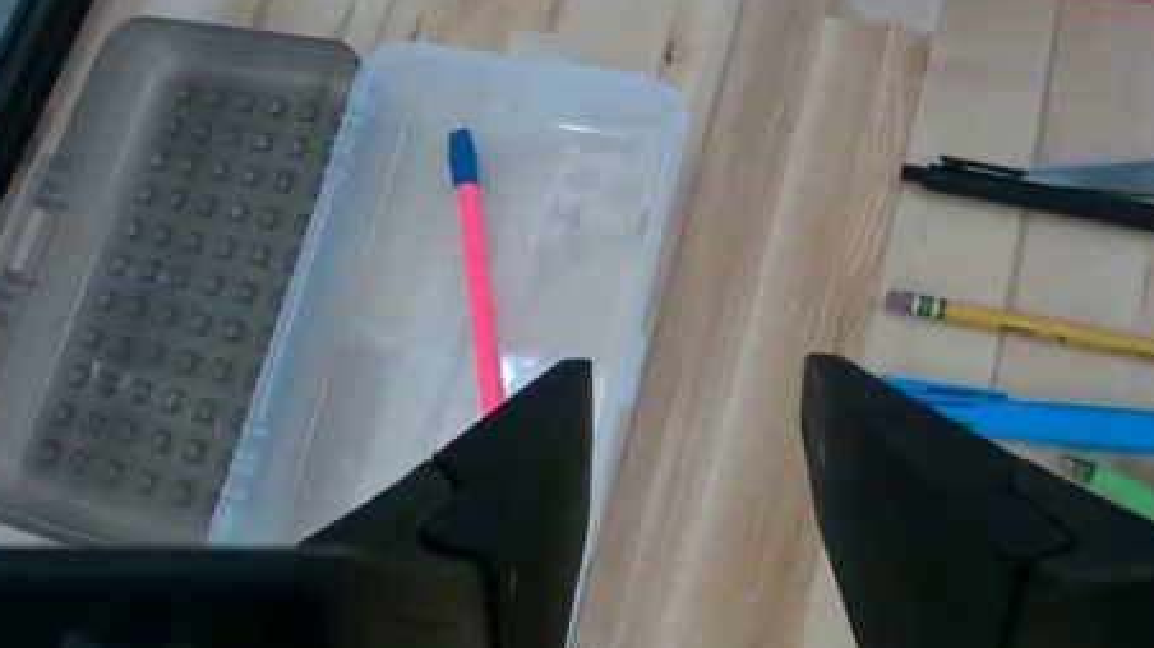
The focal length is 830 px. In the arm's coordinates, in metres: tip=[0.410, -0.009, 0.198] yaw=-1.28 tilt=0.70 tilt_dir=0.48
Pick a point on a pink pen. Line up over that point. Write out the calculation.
Pink pen: pixel (476, 271)
Spot straight below the gripper: (746, 491)
Offset right in the image ~ -0.100 m
Offset up in the image ~ 0.083 m
Image right, in the arm's axes = (cos(yaw), sin(yaw)) = (cos(-1.28), sin(-1.28)) = (0.287, -0.958)
Image up, in the arm's axes = (-sin(yaw), cos(yaw)) = (0.958, 0.287)
Move = offset right * image right + offset up * image up = -0.100 * (0.287, -0.958) + 0.083 * (0.958, 0.287) = (0.051, 0.120) m
Goal = tip + move = (0.410, -0.009) + (0.051, 0.120) = (0.461, 0.111) m
Length of the move = sqrt(0.051**2 + 0.120**2) = 0.130 m
Already lined up (within 0.02 m)? 0.130 >= 0.02, so no
